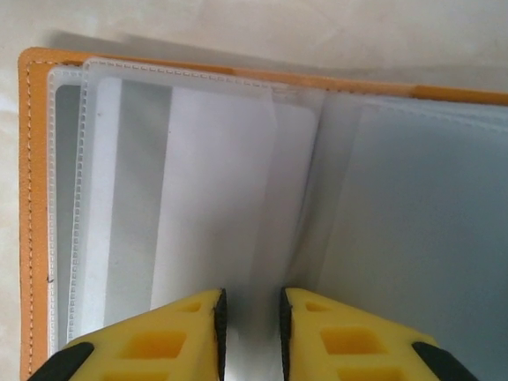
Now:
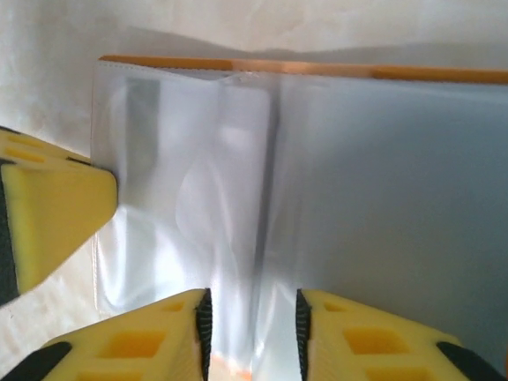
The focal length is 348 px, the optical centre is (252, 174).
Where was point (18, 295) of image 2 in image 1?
moved
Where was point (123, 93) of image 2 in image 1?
[114, 101]
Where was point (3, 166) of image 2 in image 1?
moved
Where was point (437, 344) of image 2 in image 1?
on the gripper
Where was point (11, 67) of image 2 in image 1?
out of view
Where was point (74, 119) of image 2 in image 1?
out of view
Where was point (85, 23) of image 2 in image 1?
out of view
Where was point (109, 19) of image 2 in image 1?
out of view
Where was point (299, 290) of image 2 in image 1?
on the gripper
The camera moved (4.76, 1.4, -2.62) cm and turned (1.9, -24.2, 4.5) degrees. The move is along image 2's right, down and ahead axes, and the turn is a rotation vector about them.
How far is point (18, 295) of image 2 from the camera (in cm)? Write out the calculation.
Same point in image 1: it moved, so can't triangulate
Depth by eye ≈ 8.9 cm
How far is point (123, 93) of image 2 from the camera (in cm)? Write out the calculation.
Same point in image 1: (114, 101)
Lens distortion: small
Without the rotation = (114, 101) rotated by (-1.9, 24.2, -4.5) degrees = (263, 123)
Parallax in x = 263 - 123 = 140 px
Pixels from centre = 263 - 252 = 11 px
Depth = (focal length × move right - pixels from centre × move ahead) / parallax = (348 × 4.76 - 11 × (-2.62)) / 140 = (1656.48 - (-28.82)) / 140 = 1685.3 / 140 = 12.0 cm
